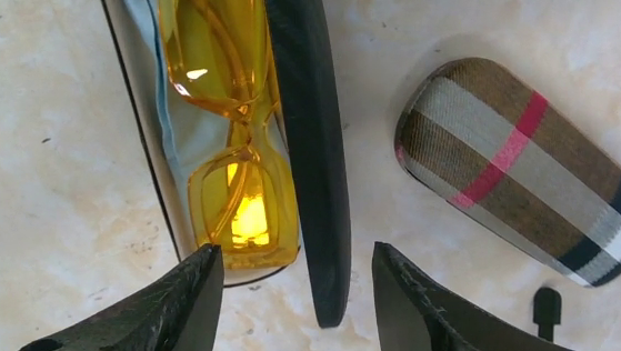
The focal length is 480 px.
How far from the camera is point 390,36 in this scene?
8.53 inches

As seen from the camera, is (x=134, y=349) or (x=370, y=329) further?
(x=370, y=329)

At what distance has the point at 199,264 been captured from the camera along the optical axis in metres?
0.119

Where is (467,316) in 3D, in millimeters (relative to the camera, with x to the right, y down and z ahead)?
(29, 26, 89)

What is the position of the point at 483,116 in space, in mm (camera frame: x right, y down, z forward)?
(73, -25, 202)

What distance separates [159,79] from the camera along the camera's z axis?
19.4cm

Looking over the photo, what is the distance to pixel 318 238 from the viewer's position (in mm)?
167

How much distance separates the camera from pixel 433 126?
0.666ft

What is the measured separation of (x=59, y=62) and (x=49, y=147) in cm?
3.8

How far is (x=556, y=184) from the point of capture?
217 mm

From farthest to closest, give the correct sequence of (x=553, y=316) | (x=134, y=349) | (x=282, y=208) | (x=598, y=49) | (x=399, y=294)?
(x=553, y=316) → (x=598, y=49) → (x=282, y=208) → (x=399, y=294) → (x=134, y=349)

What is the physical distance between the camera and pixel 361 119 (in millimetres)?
229

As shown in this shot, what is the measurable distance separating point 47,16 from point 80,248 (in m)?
0.107

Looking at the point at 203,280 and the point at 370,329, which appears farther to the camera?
the point at 370,329

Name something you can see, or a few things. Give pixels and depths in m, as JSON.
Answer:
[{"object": "plaid case", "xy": [522, 171], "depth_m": 0.211}]

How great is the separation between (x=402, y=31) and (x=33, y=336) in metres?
0.239

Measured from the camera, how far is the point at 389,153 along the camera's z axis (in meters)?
0.239

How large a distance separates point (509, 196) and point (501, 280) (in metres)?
0.090
